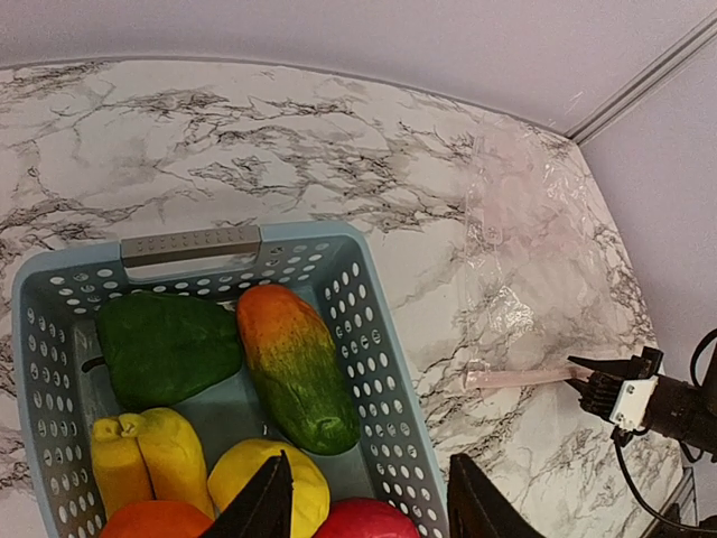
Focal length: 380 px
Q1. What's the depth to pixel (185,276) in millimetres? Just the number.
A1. 209

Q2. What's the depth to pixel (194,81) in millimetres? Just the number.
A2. 332

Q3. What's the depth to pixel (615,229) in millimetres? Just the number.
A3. 605

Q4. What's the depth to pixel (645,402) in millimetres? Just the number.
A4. 282

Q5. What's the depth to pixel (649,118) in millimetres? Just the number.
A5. 547

